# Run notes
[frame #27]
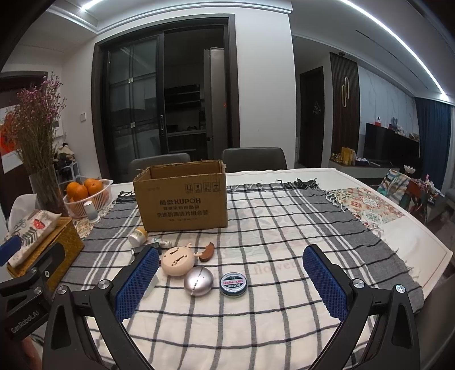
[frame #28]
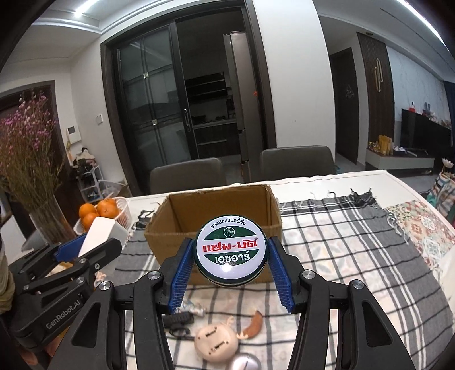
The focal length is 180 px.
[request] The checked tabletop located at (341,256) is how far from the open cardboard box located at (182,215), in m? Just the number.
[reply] 0.39
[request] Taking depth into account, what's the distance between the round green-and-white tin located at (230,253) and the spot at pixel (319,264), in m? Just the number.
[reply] 0.32
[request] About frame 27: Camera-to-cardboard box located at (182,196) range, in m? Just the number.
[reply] 0.40
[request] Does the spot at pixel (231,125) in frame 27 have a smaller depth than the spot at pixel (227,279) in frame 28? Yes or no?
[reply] No.
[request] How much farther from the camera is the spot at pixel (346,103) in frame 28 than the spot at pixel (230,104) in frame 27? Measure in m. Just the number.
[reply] 0.90
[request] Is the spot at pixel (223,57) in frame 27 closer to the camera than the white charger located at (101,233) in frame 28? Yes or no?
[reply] No.
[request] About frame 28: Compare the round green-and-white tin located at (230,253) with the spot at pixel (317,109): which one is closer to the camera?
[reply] round green-and-white tin located at (230,253)
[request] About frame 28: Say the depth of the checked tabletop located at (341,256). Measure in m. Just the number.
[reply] 0.33
